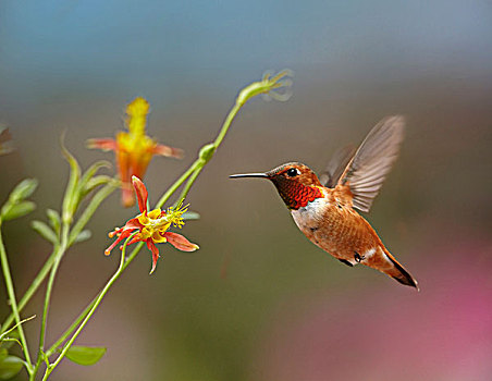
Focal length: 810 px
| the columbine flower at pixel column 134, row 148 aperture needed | 0.040 m |
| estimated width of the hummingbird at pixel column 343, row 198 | 0.047 m |
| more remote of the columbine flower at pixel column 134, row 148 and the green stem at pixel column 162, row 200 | the columbine flower |
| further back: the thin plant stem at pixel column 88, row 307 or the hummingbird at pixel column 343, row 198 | the thin plant stem |
